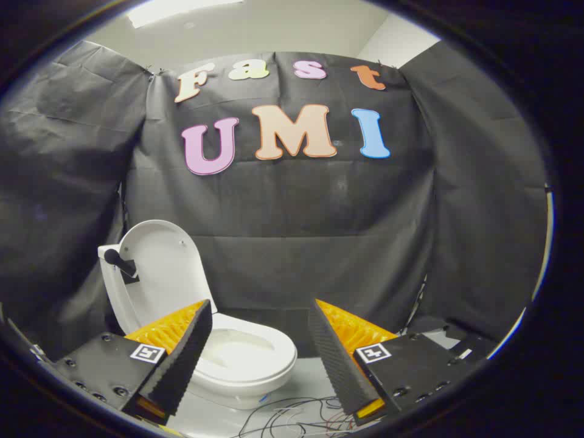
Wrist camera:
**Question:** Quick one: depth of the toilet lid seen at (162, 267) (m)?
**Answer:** Close to 0.516 m.

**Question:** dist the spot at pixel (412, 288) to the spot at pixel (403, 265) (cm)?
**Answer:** Roughly 18.2 cm in a straight line.

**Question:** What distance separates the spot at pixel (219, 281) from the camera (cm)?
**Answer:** That's 81.4 cm.

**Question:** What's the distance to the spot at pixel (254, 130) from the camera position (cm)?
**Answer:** Close to 77.2 cm.

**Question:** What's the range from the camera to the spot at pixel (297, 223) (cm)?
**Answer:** 82.5 cm, roughly.

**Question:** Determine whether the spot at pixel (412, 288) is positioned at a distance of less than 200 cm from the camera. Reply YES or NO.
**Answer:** YES

